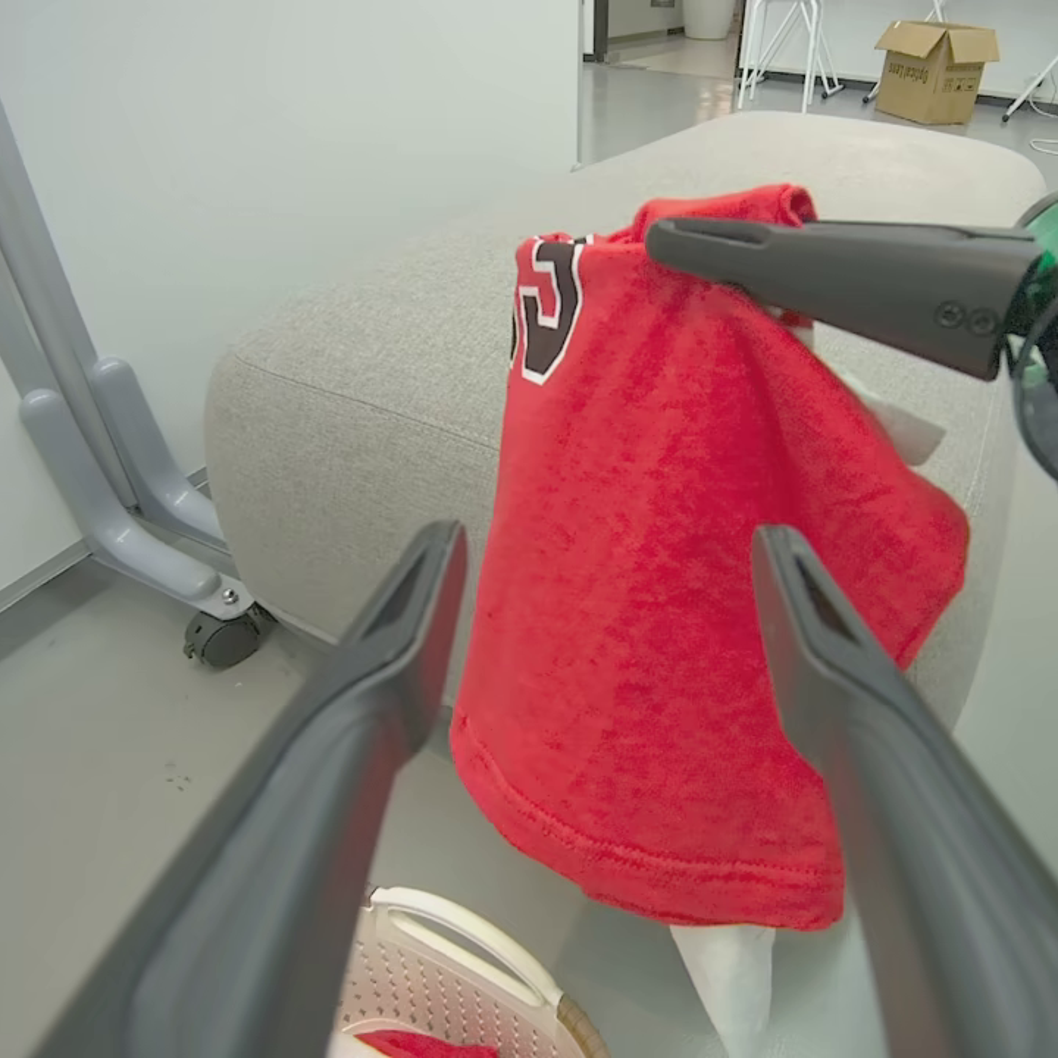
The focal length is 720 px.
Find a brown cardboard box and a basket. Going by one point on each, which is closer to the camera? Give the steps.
Brown cardboard box: at (944, 53), depth ≈ 293.1 cm
Basket: at (447, 982), depth ≈ 39.0 cm
Compare the depths: 39.0 < 293.1
Closer to the camera: basket
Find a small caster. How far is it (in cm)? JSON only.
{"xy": [218, 641], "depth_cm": 67.2}
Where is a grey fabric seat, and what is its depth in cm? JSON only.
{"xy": [356, 391], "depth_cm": 46.0}
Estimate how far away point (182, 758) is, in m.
0.611
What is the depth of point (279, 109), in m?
0.765
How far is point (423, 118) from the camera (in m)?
0.960
